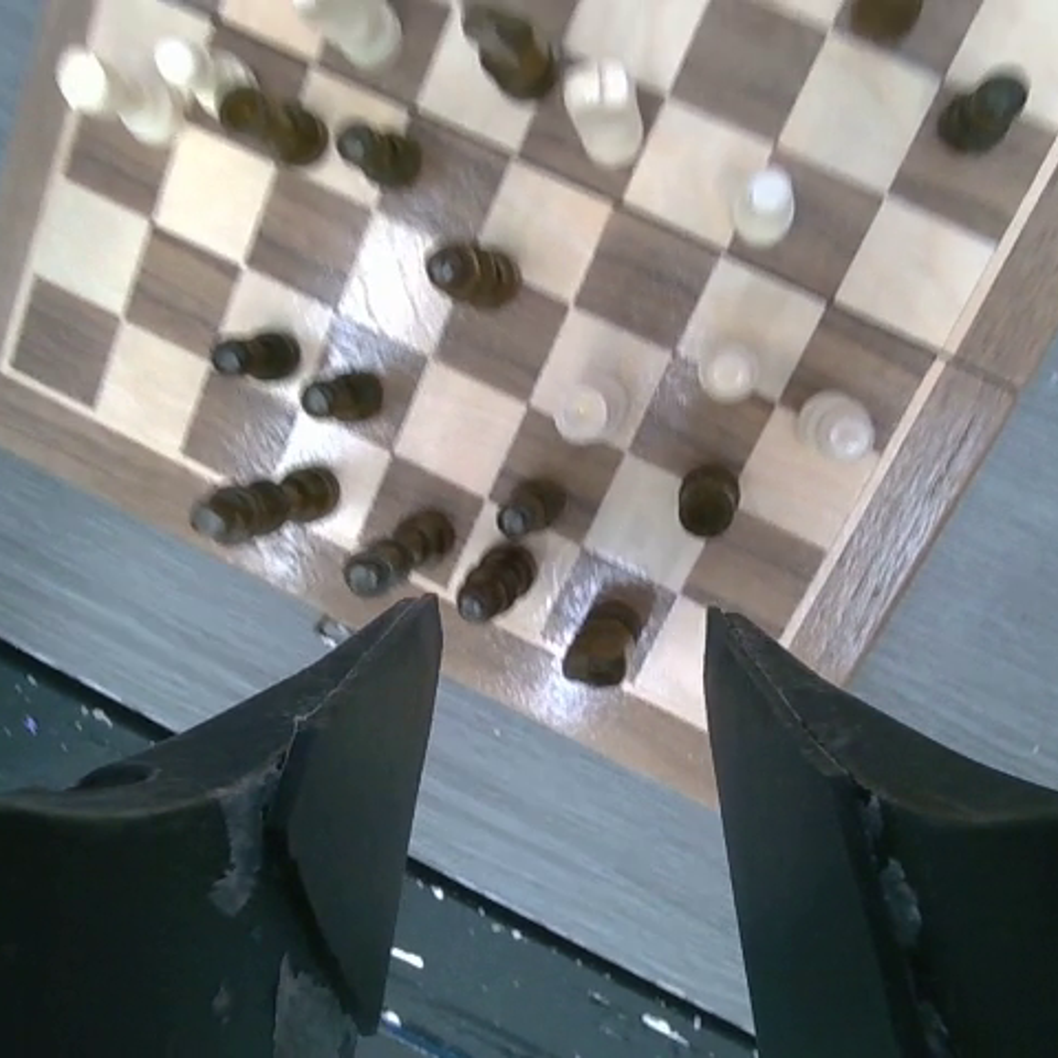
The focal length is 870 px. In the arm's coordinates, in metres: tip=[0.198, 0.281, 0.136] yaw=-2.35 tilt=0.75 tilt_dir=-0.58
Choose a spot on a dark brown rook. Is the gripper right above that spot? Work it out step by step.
Dark brown rook: at (602, 649)
Going straight down, the gripper lands at: (635, 546)
Error right in the picture ≈ -0.003 m
Error up in the picture ≈ -0.021 m
Picture right, in the arm's axes = (cos(yaw), sin(yaw)) = (cos(-2.35), sin(-2.35)) = (-0.703, -0.711)
Picture up, in the arm's axes = (-sin(yaw), cos(yaw)) = (0.711, -0.703)
Move = error right * picture right + error up * picture up = -0.003 * (-0.703, -0.711) + (-0.021) * (0.711, -0.703) = (-0.013, 0.017) m
Target = tip + move = (0.198, 0.281) + (-0.013, 0.017) = (0.185, 0.298) m
Length of the move = sqrt((-0.013)^2 + 0.017^2) = 0.021 m
Lined up (within 0.02 m)? 0.021 >= 0.02, so no
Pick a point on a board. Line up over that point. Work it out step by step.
Board: at (915, 292)
Going straight down, the gripper lands at: (635, 546)
Error right in the picture ≈ 0.071 m
Error up in the picture ≈ 0.069 m
Picture right, in the arm's axes = (cos(yaw), sin(yaw)) = (cos(-2.35), sin(-2.35)) = (-0.703, -0.711)
Picture up, in the arm's axes = (-sin(yaw), cos(yaw)) = (0.711, -0.703)
Move = error right * picture right + error up * picture up = 0.071 * (-0.703, -0.711) + 0.069 * (0.711, -0.703) = (-0.001, -0.099) m
Target = tip + move = (0.198, 0.281) + (-0.001, -0.099) = (0.197, 0.182) m
Length of the move = sqrt((-0.001)^2 + (-0.099)^2) = 0.099 m
Lined up already (within 0.02 m)? 0.099 >= 0.02, so no
